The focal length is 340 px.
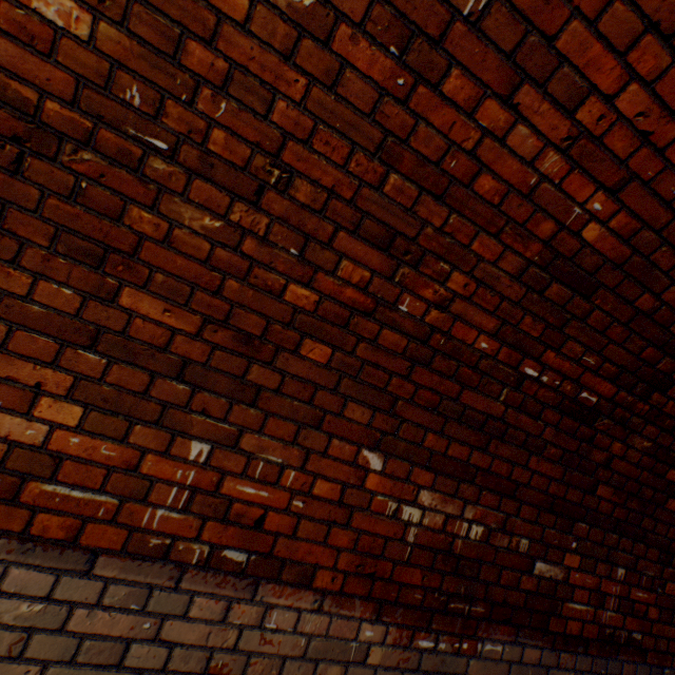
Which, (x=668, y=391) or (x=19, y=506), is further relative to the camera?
(x=668, y=391)

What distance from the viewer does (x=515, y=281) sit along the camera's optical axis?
1566 millimetres

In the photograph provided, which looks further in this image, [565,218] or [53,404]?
[565,218]

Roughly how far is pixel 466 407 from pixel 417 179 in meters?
1.13

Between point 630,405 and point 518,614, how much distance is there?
137 centimetres

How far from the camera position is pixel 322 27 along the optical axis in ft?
3.50

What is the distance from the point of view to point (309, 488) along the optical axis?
1.52 metres

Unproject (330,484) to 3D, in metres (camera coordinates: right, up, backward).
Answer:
(-0.03, -0.68, -1.55)

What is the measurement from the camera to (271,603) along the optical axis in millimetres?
1436

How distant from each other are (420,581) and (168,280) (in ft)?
6.04

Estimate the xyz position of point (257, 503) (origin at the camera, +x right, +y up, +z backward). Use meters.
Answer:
(-0.34, -0.71, -1.43)

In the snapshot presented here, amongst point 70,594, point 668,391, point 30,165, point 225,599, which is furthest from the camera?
point 668,391

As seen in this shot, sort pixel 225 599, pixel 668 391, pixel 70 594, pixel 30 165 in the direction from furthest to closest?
pixel 668 391 → pixel 225 599 → pixel 70 594 → pixel 30 165

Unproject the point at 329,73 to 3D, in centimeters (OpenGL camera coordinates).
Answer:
(-3, 88, -113)

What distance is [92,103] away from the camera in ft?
3.58

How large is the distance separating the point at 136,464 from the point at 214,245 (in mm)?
886

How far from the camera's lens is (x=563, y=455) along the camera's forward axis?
2000 millimetres

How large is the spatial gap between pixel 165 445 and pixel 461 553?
5.22 feet

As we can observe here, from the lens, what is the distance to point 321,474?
1533 millimetres

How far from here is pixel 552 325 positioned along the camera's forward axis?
1701 mm

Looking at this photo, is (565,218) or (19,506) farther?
(565,218)

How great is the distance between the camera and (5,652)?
3.66 feet

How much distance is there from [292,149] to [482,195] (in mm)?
772
